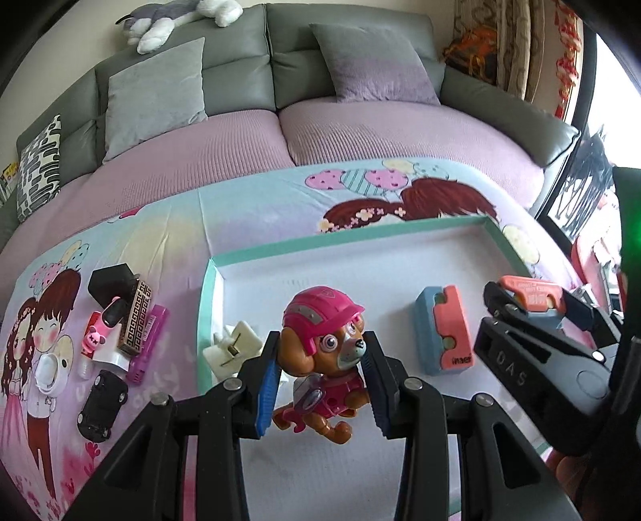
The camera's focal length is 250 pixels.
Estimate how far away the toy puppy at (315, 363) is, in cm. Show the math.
True size ≈ 3.4 cm
Endpoints: (277, 361), (357, 366)
Size in the image = √((357 - 277)² + (366 - 361)²) = 80 px
Distance = focal length × true size / size in the image = 250 × 3.4 / 80 = 10.6 cm
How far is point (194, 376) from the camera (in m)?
0.17
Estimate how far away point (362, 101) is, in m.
0.62
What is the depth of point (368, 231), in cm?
21.5
